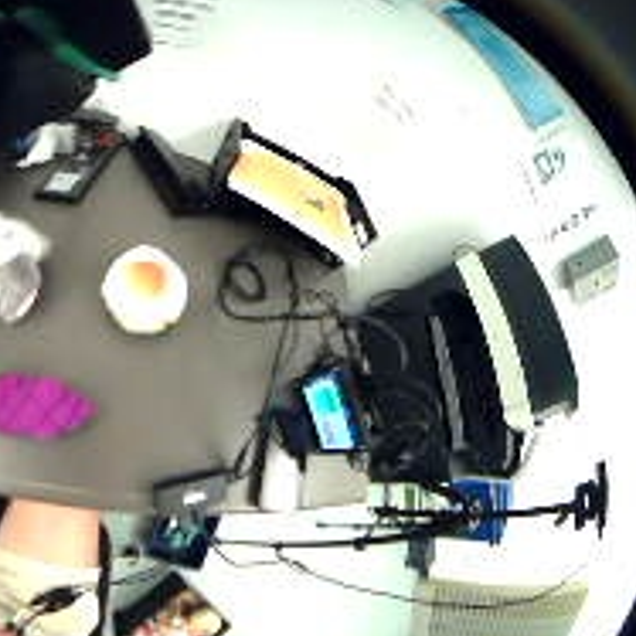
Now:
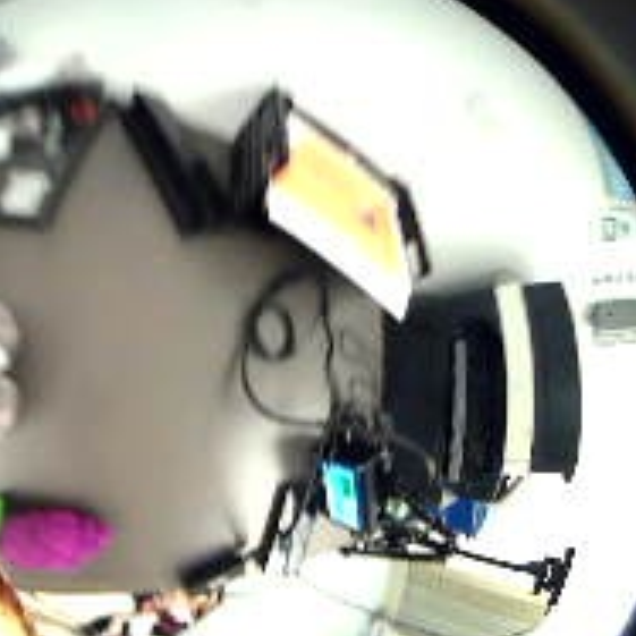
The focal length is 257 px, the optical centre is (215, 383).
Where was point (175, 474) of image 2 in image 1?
[157, 379]
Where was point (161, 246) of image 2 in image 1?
[158, 222]
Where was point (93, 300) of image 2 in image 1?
[104, 248]
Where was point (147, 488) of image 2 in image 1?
[132, 387]
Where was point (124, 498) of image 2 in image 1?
[109, 393]
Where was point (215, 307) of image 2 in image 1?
[196, 259]
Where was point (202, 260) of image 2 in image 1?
[188, 232]
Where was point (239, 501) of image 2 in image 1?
[220, 420]
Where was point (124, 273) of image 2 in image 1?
[127, 234]
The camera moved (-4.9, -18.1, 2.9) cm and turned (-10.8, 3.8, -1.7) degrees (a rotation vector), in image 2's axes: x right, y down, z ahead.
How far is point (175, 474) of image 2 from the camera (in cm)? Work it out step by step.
In image 1: (157, 379)
Lens distortion: small
With the camera's turn undone = (157, 379) rotated by (10.8, -3.8, 1.7) degrees = (138, 327)
Shift in y = 327 - 474 = -147 px
Pixels from centre = 327 - 383 = -56 px
Depth = (focal length * move down - pixels from centre * move ahead) / shift = (257 * (-18.1) - (-56) * 2.9) / (-147) = (-4651.7 - (-162.4)) / (-147) = -4489.3 / (-147) = 30.5 cm
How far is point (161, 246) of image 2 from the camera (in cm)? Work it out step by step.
In image 1: (158, 222)
Lens distortion: too large to triangulate
Depth: about 29.6 cm
